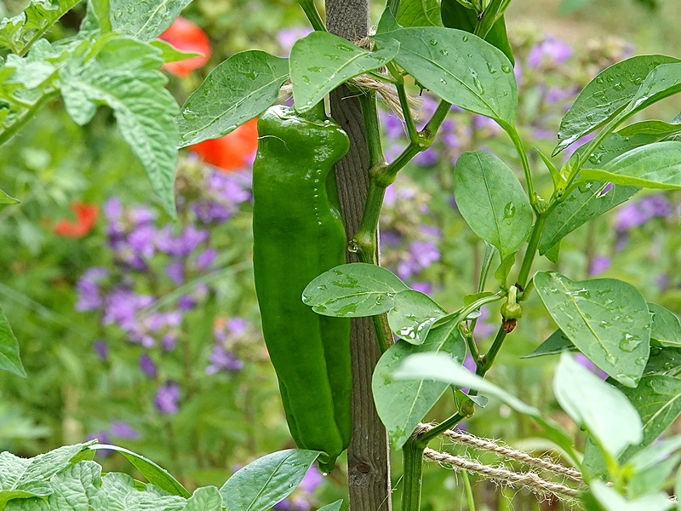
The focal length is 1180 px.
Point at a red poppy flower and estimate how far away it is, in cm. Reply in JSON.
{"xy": [230, 147], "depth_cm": 113.2}
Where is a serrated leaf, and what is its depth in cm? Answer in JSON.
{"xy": [129, 105], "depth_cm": 35.8}
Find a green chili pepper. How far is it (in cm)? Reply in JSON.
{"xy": [294, 265], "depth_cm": 48.6}
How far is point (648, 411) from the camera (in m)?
0.417
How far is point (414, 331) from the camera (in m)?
0.430
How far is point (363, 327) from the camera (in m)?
0.514
